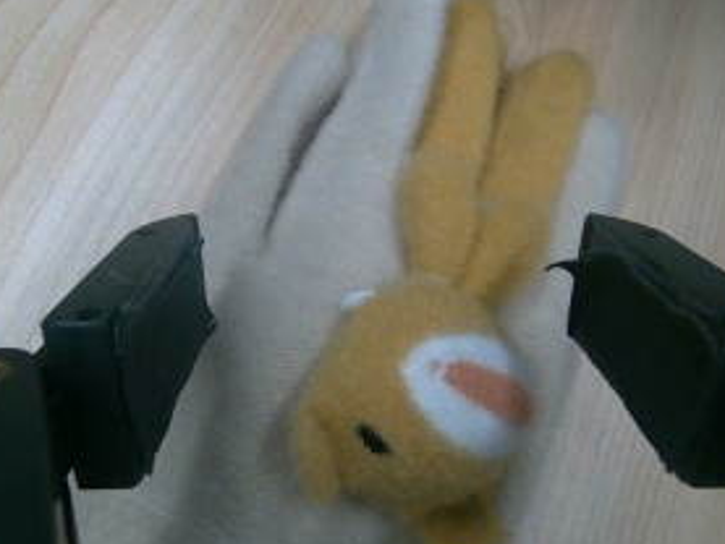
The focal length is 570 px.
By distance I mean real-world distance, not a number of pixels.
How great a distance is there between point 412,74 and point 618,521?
4.74 inches

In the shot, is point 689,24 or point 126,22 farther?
point 689,24

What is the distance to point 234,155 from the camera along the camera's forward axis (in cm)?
15.7

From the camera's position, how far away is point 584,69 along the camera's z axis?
17.9 cm

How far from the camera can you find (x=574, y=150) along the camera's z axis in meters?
0.168

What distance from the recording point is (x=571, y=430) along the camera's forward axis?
146mm

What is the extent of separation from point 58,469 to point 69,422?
1.3 centimetres

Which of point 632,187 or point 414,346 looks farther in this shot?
point 632,187

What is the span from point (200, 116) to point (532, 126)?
0.095 m

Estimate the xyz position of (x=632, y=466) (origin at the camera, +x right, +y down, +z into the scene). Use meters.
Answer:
(0.068, 0.049, 0.145)

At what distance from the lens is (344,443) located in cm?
9.0

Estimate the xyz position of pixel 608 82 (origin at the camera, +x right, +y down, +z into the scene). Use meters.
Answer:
(0.079, -0.061, 0.182)

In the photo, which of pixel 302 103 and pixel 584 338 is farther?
pixel 302 103

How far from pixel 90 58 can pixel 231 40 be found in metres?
0.041

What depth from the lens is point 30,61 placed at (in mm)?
159

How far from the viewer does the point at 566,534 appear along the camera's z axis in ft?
0.452

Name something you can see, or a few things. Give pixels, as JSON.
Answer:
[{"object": "glove", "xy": [344, 291]}]

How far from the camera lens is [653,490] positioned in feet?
0.473
